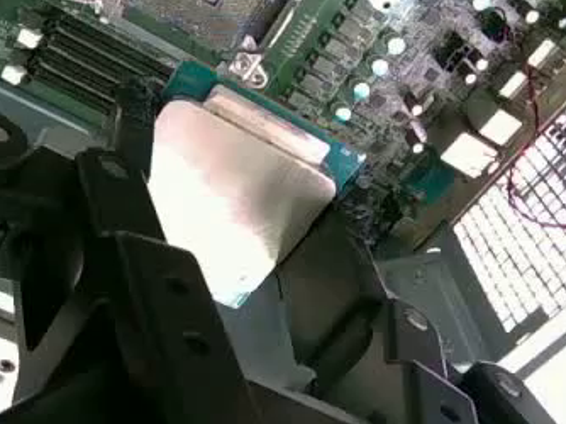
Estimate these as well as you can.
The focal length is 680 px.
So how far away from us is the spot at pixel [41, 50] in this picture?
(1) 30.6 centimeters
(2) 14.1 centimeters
(1)
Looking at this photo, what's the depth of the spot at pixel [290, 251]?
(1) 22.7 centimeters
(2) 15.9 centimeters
(2)
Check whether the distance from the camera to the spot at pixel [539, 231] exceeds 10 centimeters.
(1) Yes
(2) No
(1)
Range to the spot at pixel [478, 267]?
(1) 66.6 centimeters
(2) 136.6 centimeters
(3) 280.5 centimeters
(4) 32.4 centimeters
(4)
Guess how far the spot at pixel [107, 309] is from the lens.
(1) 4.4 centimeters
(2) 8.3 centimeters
(2)
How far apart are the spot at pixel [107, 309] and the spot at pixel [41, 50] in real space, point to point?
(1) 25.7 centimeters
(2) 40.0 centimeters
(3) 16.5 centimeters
(1)
